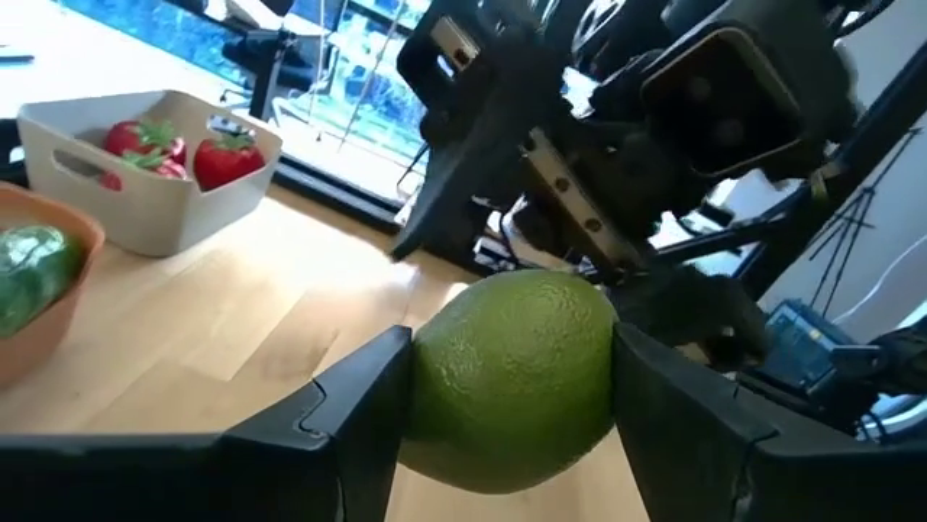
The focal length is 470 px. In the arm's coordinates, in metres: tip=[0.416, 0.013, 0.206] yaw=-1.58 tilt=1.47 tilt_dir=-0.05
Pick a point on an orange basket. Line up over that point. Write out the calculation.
Orange basket: at (31, 347)
Spot straight below the gripper: (511, 348)
Gap right in the picture ≈ -0.201 m
Gap up in the picture ≈ 0.127 m
Picture right, in the arm's axes = (cos(yaw), sin(yaw)) = (cos(-1.58), sin(-1.58)) = (-0.009, -1.000)
Picture up, in the arm's axes = (-sin(yaw), cos(yaw)) = (1.000, -0.009)
Move = gap right × picture right + gap up × picture up = -0.201 × (-0.009, -1.000) + 0.127 × (1.000, -0.009) = (0.129, 0.200) m
Goal = tip + move = (0.416, 0.013) + (0.129, 0.200) = (0.545, 0.213) m
Distance to move = √(0.129² + 0.200²) = 0.238 m
Lined up to begin with (within 0.02 m)? 0.238 ≥ 0.02, so no
